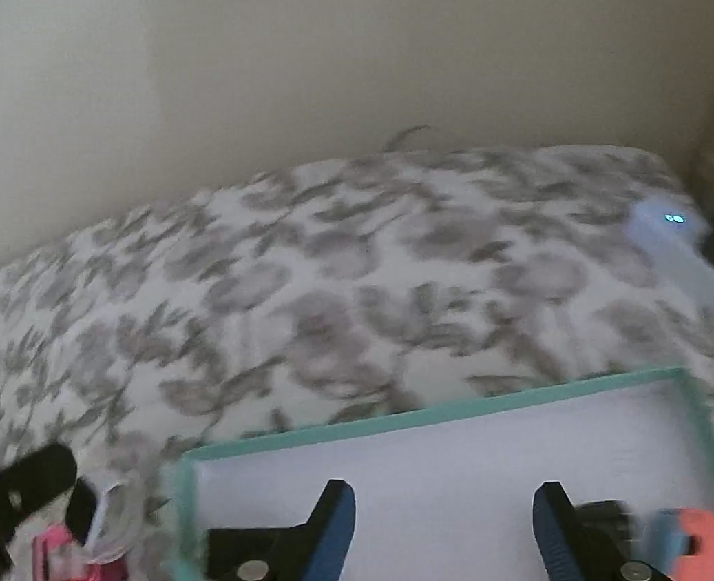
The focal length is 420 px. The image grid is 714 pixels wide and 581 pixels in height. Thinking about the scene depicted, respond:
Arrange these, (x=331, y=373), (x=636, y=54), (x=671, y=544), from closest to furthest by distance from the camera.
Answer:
(x=671, y=544) < (x=331, y=373) < (x=636, y=54)

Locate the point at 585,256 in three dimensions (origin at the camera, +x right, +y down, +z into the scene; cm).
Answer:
(16.7, -3.2, 28.4)

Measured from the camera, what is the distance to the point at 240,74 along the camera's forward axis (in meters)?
0.378

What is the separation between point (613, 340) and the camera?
9.27 inches

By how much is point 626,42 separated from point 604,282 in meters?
0.278

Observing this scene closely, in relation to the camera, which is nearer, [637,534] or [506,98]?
[637,534]

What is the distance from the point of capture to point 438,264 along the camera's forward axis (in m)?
0.298

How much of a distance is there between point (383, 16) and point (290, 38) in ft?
0.284

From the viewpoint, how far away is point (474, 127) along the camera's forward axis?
0.411 m

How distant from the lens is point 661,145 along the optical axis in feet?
1.276

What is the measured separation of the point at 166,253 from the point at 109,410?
0.156 m

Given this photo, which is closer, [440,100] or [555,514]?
[555,514]

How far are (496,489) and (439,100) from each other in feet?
1.178

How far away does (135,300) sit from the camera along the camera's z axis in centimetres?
34.4

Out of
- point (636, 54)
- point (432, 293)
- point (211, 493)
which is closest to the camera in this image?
point (211, 493)

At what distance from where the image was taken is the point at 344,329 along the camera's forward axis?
0.276 m

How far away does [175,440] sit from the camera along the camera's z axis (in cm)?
24.8

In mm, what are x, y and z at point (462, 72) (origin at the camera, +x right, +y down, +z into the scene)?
(90, -219, 372)

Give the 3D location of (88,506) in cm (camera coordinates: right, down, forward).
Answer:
(-16.1, 10.8, 18.4)

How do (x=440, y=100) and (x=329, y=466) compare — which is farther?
(x=440, y=100)

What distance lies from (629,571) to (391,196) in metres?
0.334

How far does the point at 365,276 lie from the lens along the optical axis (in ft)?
0.994

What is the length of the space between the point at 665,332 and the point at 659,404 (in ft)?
0.201
